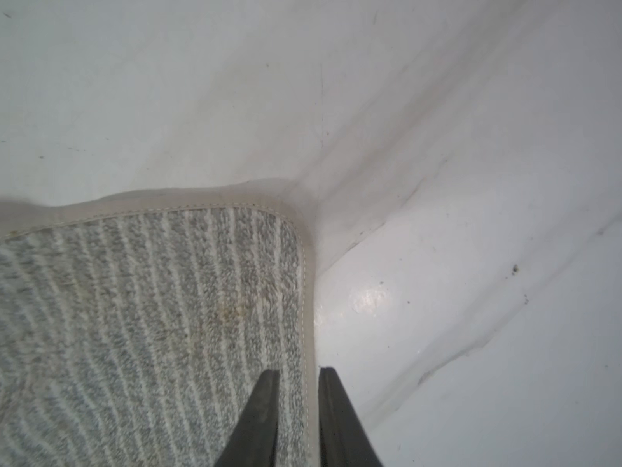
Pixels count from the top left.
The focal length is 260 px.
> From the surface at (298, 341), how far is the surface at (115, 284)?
10.0 cm
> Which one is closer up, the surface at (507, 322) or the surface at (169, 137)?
the surface at (169, 137)
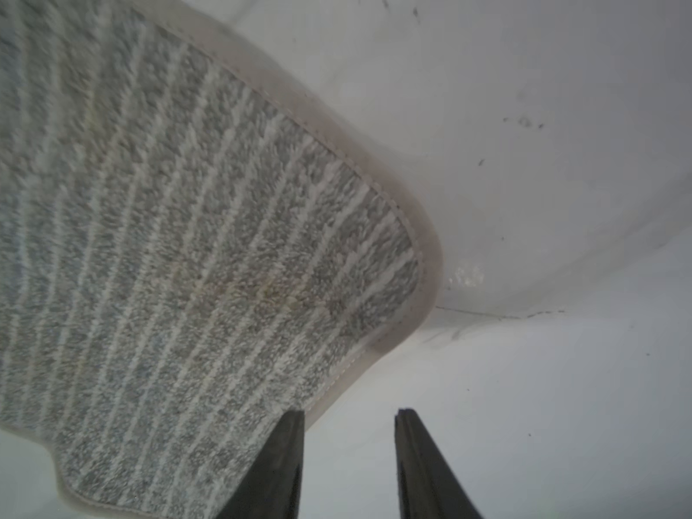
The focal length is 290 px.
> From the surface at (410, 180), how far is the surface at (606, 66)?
6.5 cm
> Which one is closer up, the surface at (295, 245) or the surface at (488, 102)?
the surface at (488, 102)
